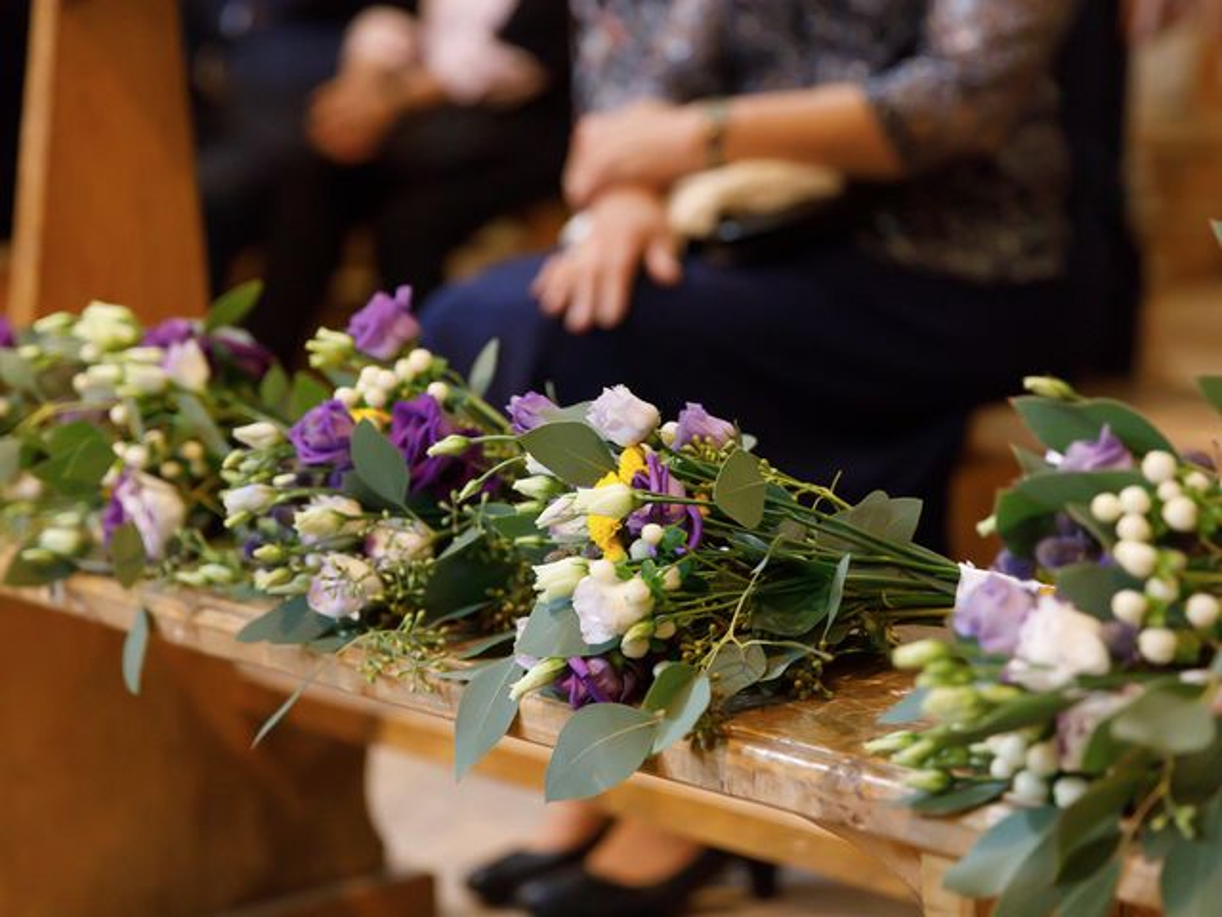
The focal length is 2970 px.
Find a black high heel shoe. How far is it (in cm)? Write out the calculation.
Pixel: (524, 870)
Edges: (472, 891), (610, 828)
Apparent size = √((610 - 472)² + (891 - 828)²) = 152 px
Physical size ≈ 13.4 cm
Distance from the camera = focal length × physical size / apparent size = 2970 × 13.4 / 152 = 261.8 cm
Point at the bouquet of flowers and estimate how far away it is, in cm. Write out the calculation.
Pixel: (682, 585)
Edges: (472, 681), (915, 524)
Apparent size = √((915 - 472)² + (681 - 524)²) = 470 px
Physical size ≈ 26.9 cm
Distance from the camera = focal length × physical size / apparent size = 2970 × 26.9 / 470 = 170.0 cm
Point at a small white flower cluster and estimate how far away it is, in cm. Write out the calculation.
Pixel: (1154, 560)
Edges: (1158, 451), (1159, 663)
Apparent size = √((1159 - 1158)² + (663 - 451)²) = 212 px
Physical size ≈ 10.7 cm
Distance from the camera = focal length × physical size / apparent size = 2970 × 10.7 / 212 = 149.9 cm
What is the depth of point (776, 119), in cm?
260.3
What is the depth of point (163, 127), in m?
2.543
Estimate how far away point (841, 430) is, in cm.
270.4
